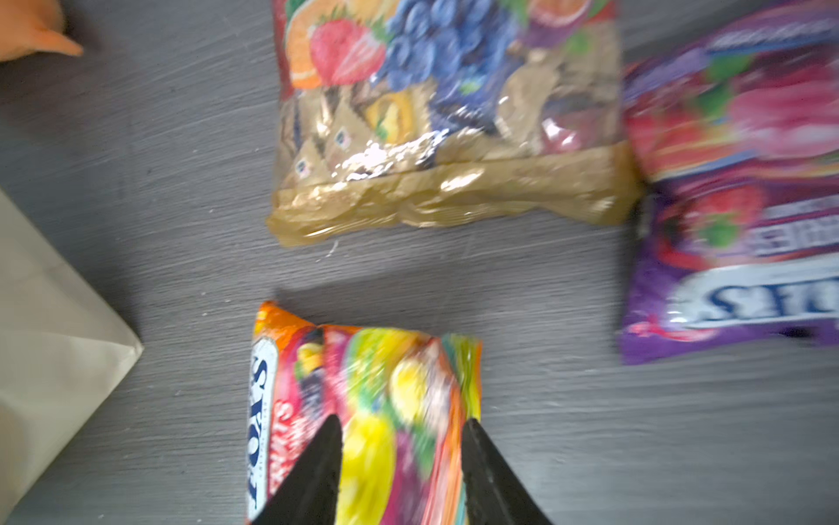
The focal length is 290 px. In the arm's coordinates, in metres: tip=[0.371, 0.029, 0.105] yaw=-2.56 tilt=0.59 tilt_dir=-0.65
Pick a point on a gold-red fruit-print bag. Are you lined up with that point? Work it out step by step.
Gold-red fruit-print bag: pixel (445, 113)
Going straight down, the gripper lands at: (421, 400)
Gap right in the image ≈ 0.009 m
Gap up in the image ≈ 0.121 m
Image right, in the arm's axes = (cos(yaw), sin(yaw)) = (cos(-2.56), sin(-2.56)) = (-0.836, -0.549)
Image up, in the arm's axes = (-sin(yaw), cos(yaw)) = (0.549, -0.836)
Move = gap right × image right + gap up × image up = 0.009 × (-0.836, -0.549) + 0.121 × (0.549, -0.836) = (0.059, -0.106) m
Target = tip + move = (0.371, 0.029) + (0.059, -0.106) = (0.430, -0.077) m
Length of the move = √(0.059² + (-0.106)²) = 0.121 m
Lined up (within 0.02 m)? 0.121 ≥ 0.02, so no
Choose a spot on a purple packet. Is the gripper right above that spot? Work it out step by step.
Purple packet: pixel (736, 254)
Going straight down, the gripper lands at: (421, 400)
Gap right in the image ≈ 0.136 m
Gap up in the image ≈ 0.059 m
Image right, in the arm's axes = (cos(yaw), sin(yaw)) = (cos(-2.56), sin(-2.56)) = (-0.836, -0.549)
Image up, in the arm's axes = (-sin(yaw), cos(yaw)) = (0.549, -0.836)
Move = gap right × image right + gap up × image up = 0.136 × (-0.836, -0.549) + 0.059 × (0.549, -0.836) = (-0.081, -0.124) m
Target = tip + move = (0.371, 0.029) + (-0.081, -0.124) = (0.290, -0.095) m
Length of the move = √((-0.081)² + (-0.124)²) = 0.148 m
Lined up (within 0.02 m)? 0.148 ≥ 0.02, so no
